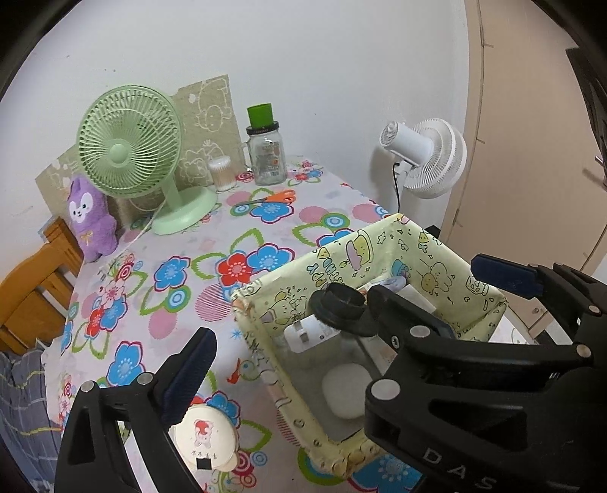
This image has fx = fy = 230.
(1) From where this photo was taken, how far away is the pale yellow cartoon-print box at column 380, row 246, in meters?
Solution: about 0.241 m
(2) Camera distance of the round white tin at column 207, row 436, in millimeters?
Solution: about 172 mm
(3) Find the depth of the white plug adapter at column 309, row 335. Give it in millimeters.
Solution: about 189 mm
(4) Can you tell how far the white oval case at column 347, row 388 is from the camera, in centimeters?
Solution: about 18.7 cm
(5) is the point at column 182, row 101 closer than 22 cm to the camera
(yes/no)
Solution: no
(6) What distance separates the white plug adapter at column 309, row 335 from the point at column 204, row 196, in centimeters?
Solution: about 43.0 cm
